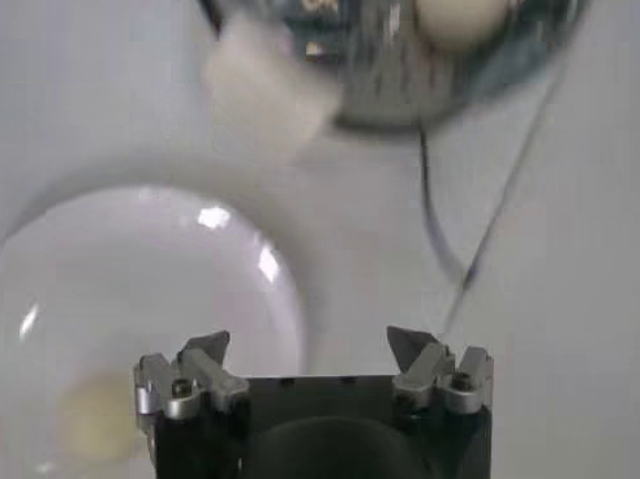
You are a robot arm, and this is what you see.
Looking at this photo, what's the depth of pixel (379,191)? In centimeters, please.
Its depth is about 51 cm.
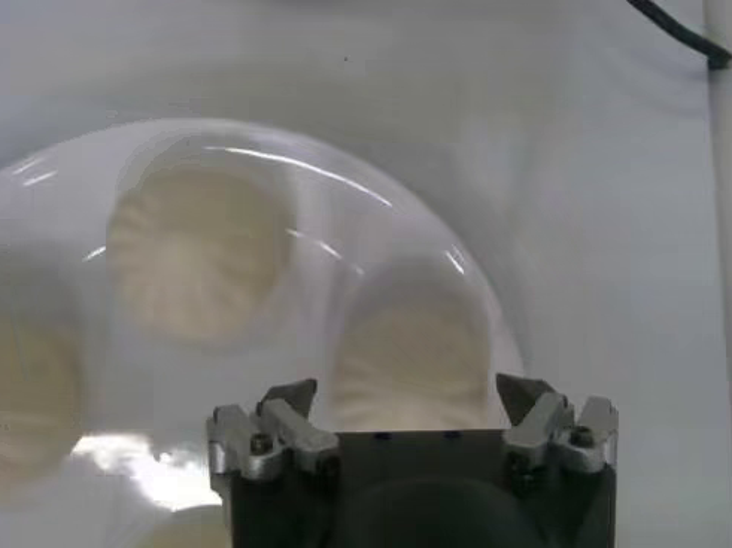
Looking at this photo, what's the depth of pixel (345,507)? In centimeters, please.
Its depth is about 13 cm.
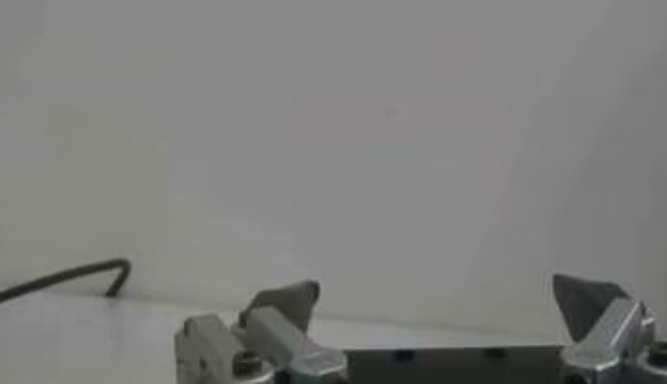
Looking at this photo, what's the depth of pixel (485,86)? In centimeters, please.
Its depth is about 55 cm.
